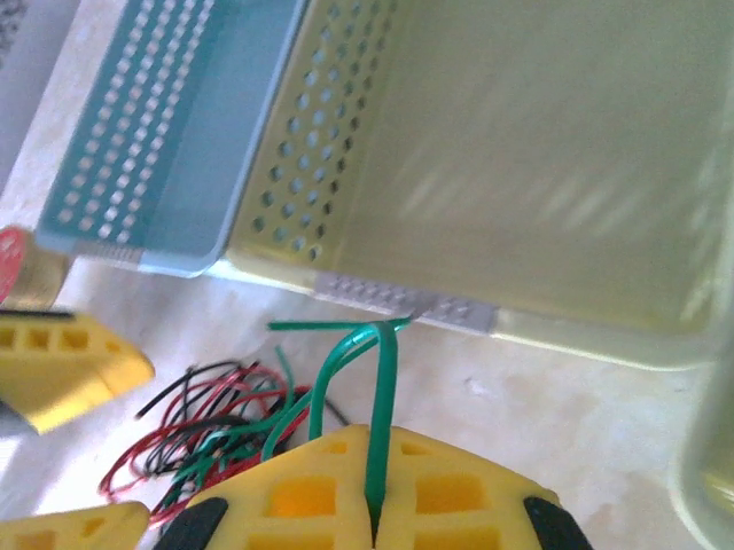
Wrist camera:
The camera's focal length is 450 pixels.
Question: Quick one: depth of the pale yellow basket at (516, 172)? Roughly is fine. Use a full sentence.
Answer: In camera coordinates, the pale yellow basket at (516, 172) has a depth of 25 cm.

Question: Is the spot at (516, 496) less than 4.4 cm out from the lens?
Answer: no

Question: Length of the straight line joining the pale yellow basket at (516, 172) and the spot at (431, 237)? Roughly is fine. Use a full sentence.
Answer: The pale yellow basket at (516, 172) and the spot at (431, 237) sit about 6 cm from each other.

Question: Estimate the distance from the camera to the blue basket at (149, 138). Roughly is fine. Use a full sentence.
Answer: Measured from the camera, the blue basket at (149, 138) is 39 cm away.

